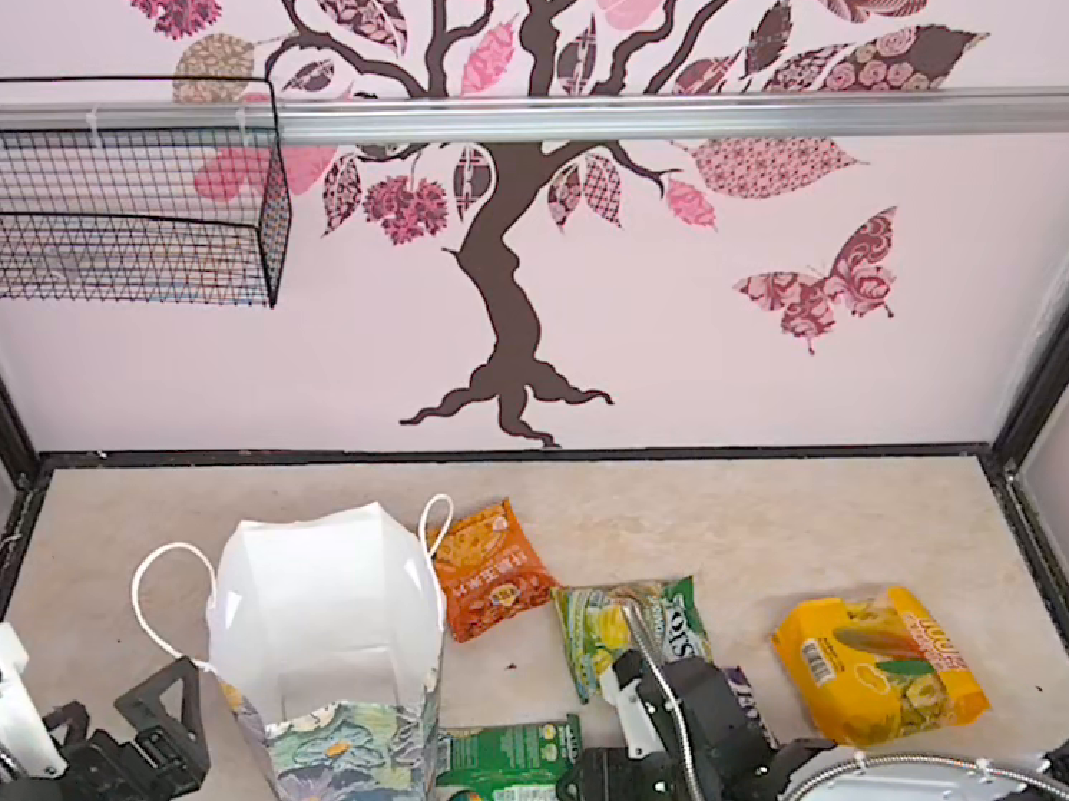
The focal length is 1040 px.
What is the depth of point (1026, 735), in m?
1.007
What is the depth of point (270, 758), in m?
0.723
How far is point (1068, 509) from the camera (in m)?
1.197
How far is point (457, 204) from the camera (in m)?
1.040
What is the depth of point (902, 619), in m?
1.016
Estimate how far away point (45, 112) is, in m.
0.921
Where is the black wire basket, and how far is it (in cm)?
(135, 215), 81.4 cm
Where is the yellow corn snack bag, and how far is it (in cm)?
(866, 664), 98.6 cm
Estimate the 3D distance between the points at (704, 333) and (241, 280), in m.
0.542
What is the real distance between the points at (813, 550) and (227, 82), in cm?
76.5
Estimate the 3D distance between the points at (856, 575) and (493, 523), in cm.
39.5
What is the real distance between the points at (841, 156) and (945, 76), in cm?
10.8
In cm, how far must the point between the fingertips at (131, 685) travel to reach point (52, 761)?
10.5
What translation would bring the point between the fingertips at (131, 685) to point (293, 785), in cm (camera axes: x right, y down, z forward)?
9.1, 8.3, 8.1
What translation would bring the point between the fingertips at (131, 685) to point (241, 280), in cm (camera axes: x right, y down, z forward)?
2.3, -31.9, 21.4
